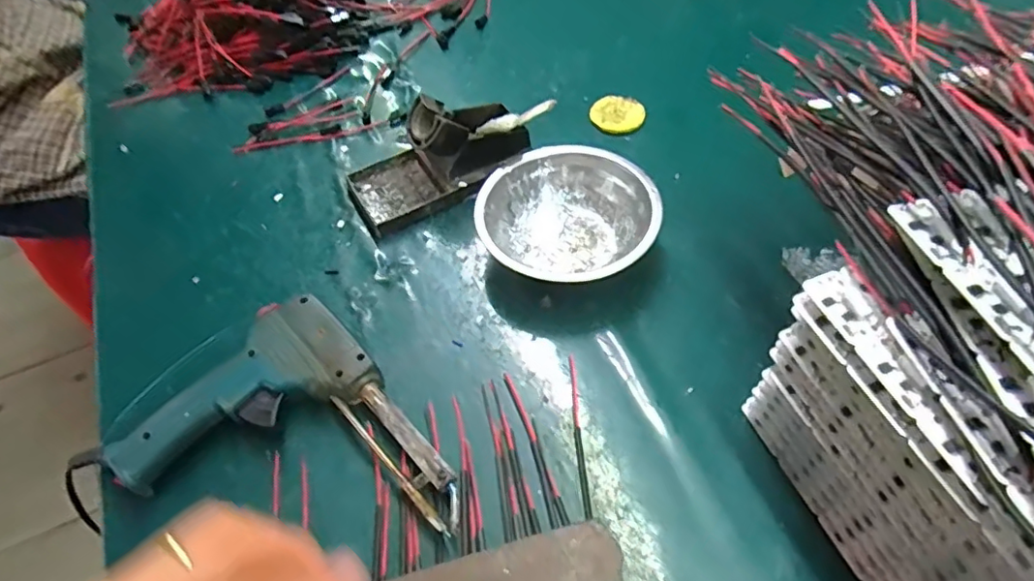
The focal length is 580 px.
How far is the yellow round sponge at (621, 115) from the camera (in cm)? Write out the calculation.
Endpoints: (588, 114), (646, 114)
Real span: about 5.3 cm
Span in the image = 646 - 588 = 58 px
Distance from the camera = focal length * real span / span in the image = 580 * 5.3 / 58 = 53.0 cm
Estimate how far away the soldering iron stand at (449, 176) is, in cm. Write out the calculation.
Endpoints: (362, 220), (503, 104)
Real span: about 14.8 cm
Span in the image = sqrt((503 - 362)^2 + (220 - 104)^2) = 183 px
Distance from the camera = focal length * real span / span in the image = 580 * 14.8 / 183 = 46.9 cm
